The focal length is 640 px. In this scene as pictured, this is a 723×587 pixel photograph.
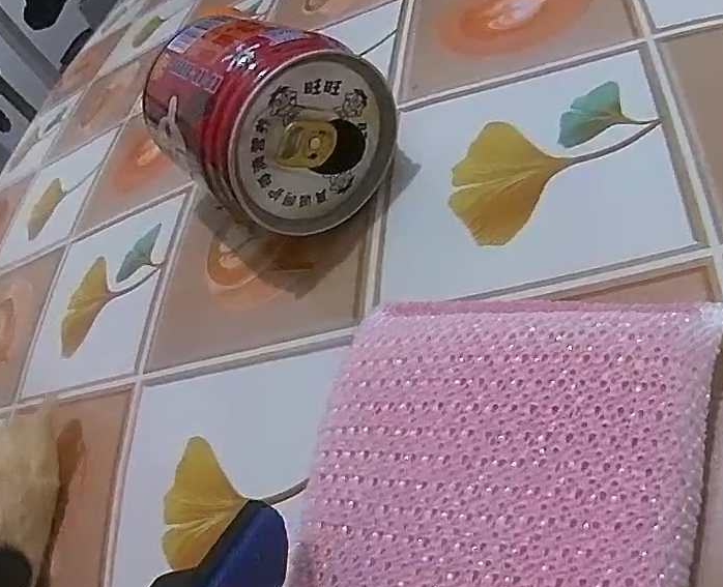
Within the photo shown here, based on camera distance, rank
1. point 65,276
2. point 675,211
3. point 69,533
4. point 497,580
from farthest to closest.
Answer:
point 65,276 > point 69,533 > point 675,211 > point 497,580

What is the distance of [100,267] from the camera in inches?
11.47

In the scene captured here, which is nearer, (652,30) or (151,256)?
(652,30)

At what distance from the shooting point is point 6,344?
1.019ft

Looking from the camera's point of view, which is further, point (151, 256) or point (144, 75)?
point (144, 75)

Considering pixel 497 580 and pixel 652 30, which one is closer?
pixel 497 580

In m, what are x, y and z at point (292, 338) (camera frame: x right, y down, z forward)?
(-0.022, 0.014, 0.200)

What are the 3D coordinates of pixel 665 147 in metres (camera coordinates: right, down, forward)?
(0.086, -0.044, 0.167)

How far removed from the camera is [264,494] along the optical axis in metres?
0.17

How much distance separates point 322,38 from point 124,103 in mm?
271

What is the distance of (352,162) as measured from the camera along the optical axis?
0.20 meters

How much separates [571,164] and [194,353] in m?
0.14

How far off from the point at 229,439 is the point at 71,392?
0.10 metres

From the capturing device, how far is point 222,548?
100mm

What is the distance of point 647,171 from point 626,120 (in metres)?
0.02

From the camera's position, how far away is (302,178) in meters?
0.19

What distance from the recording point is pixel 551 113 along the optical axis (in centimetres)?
19.7

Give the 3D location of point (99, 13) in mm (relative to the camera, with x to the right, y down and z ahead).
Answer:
(-590, -581, 1188)

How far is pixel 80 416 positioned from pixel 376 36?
209 millimetres

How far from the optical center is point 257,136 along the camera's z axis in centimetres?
17.9

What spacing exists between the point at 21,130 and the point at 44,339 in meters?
1.40

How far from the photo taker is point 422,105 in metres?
0.23

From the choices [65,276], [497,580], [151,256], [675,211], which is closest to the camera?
[497,580]
